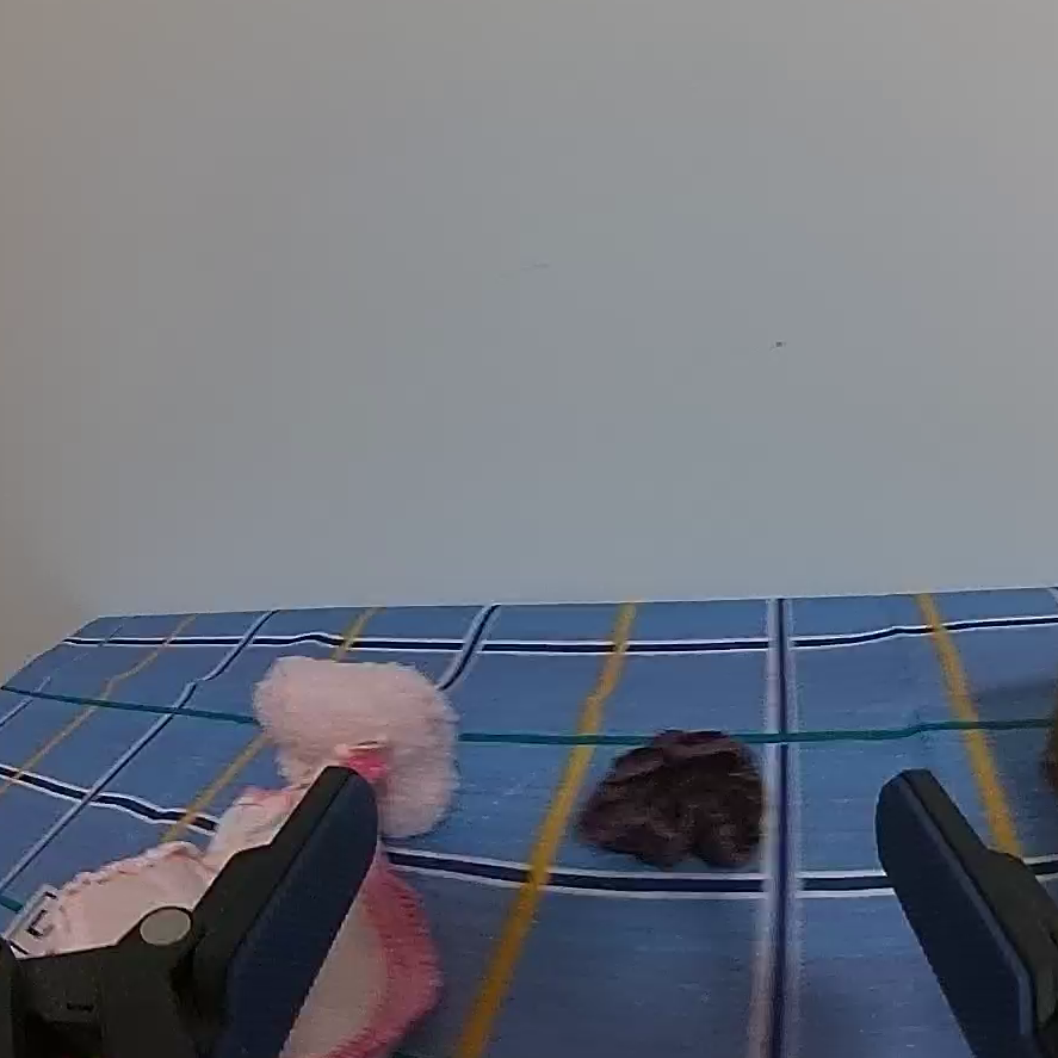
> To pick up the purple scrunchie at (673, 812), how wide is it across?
Width-wise, the purple scrunchie at (673, 812) comes in at 58 millimetres.
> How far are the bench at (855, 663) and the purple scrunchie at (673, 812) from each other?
The distance separating the bench at (855, 663) and the purple scrunchie at (673, 812) is roughly 130 millimetres.
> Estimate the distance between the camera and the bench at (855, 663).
Looking through the camera, the bench at (855, 663) is about 317 millimetres away.
